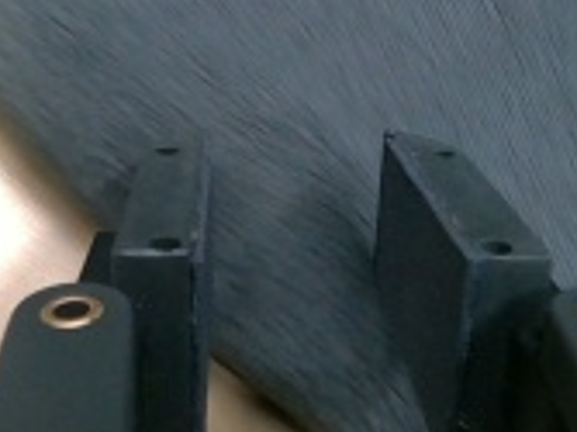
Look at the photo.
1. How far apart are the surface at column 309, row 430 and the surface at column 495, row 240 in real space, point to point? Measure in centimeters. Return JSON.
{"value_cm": 4}
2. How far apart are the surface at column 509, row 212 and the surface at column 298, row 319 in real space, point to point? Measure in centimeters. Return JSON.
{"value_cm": 3}
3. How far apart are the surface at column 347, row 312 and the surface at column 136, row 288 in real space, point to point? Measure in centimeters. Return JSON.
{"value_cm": 4}
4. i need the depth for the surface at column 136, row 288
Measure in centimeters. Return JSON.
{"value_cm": 7}
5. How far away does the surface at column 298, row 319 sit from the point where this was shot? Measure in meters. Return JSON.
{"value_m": 0.10}
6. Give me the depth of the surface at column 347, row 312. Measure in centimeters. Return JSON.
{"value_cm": 10}
